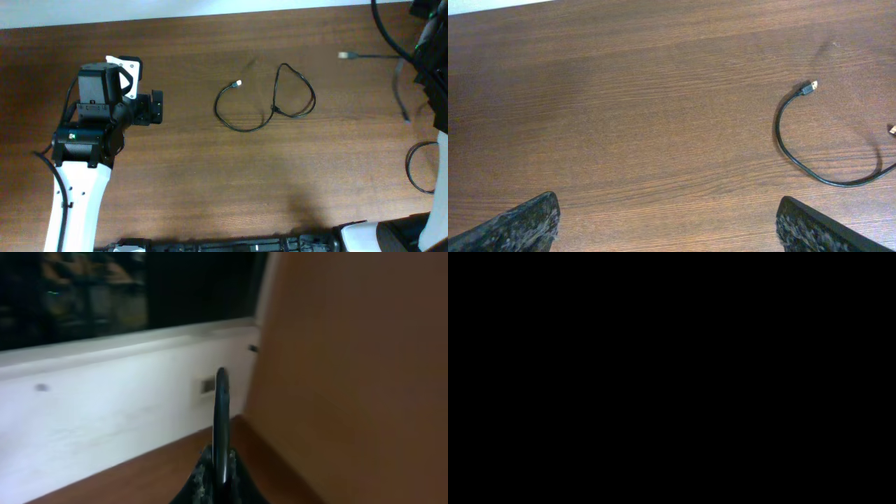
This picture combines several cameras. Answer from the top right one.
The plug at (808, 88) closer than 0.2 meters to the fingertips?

no

